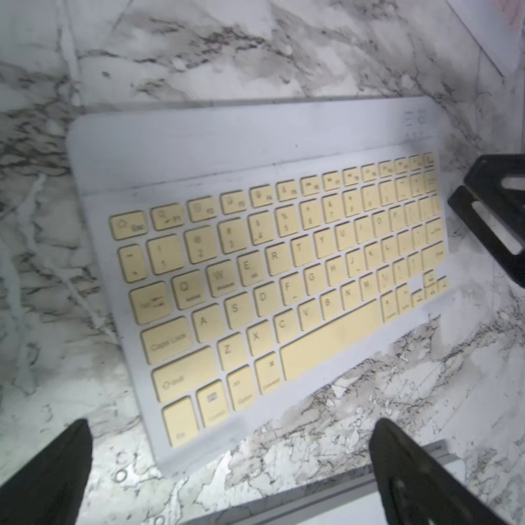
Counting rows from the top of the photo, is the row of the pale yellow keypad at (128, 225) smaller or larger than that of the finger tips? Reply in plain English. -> The row number is smaller for the pale yellow keypad at (128, 225).
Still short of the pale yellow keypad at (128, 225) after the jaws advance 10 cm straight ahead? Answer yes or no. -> No
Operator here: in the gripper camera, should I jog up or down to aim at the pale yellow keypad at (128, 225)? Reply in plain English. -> Move the hand up.
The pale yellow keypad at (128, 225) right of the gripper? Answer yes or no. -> No
